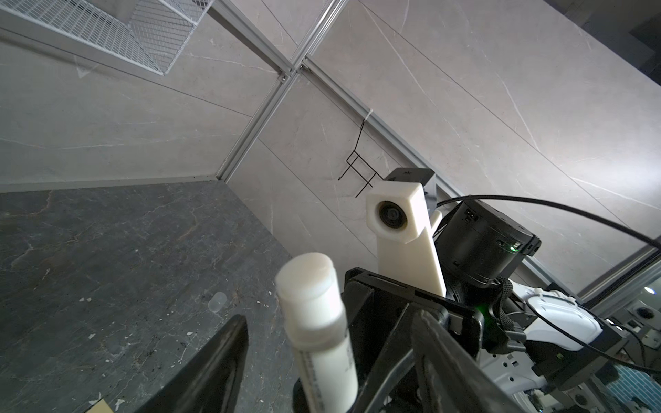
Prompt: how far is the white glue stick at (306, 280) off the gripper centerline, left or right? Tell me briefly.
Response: Roughly 0.8 centimeters left for the white glue stick.

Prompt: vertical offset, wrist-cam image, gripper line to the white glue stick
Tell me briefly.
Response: Jog 2.4 centimeters up.

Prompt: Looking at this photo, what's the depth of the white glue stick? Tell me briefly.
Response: Roughly 8.4 centimeters from the viewpoint.

